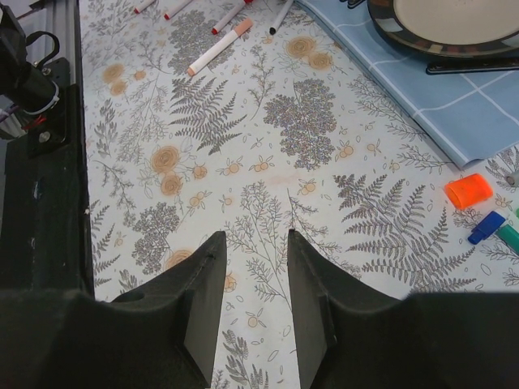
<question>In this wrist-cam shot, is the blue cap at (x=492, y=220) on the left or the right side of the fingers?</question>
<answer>Right</answer>
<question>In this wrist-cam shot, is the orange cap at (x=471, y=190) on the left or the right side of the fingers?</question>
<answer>Right</answer>
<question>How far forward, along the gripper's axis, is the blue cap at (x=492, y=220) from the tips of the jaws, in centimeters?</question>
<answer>8.2 cm</answer>
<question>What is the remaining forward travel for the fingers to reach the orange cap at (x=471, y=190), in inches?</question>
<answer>4.4 in</answer>
